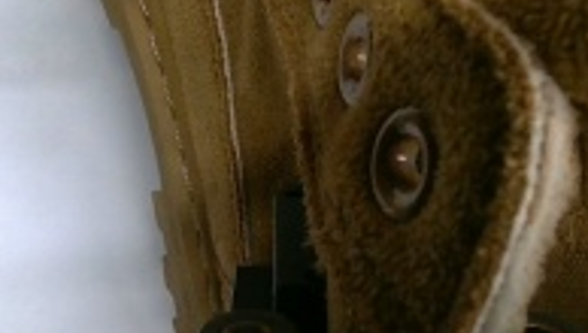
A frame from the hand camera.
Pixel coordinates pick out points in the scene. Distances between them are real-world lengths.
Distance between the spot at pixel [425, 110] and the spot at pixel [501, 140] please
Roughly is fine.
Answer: 1 centimetre.
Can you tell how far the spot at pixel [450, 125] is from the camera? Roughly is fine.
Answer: 7 centimetres.
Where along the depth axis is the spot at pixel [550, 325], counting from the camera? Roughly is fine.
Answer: 8 centimetres.
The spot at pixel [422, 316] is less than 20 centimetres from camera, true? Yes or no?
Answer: Yes.
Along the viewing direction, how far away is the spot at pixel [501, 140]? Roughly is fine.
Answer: 6 centimetres.
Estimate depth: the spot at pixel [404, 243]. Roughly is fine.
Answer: 7 centimetres.
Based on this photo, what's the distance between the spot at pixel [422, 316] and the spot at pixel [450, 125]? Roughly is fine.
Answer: 2 centimetres.
